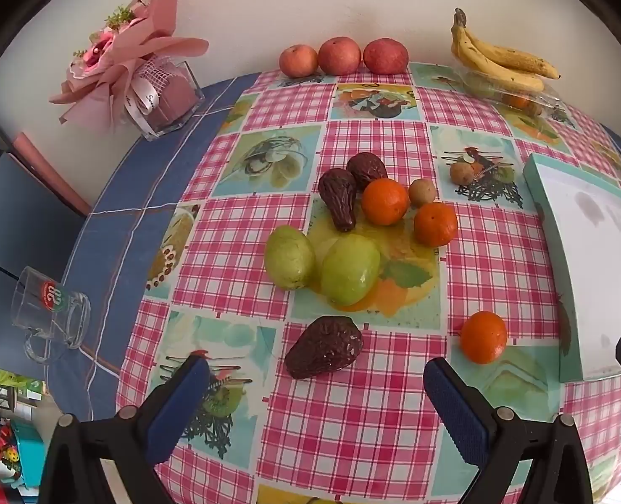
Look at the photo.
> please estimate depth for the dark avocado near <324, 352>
roughly 14.8 centimetres
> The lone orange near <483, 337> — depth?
roughly 13.0 centimetres
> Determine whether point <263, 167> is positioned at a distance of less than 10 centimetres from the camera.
nope
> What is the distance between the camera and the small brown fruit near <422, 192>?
roughly 20.2 centimetres
